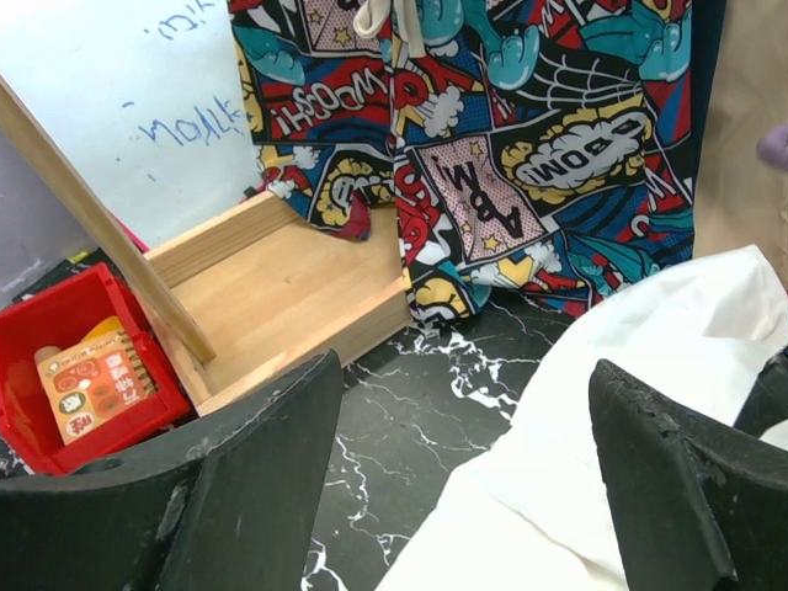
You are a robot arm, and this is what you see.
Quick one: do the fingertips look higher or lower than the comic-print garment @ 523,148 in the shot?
lower

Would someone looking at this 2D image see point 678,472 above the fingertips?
no

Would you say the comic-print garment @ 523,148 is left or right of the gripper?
right

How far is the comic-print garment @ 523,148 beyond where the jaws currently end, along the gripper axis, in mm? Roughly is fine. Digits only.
344

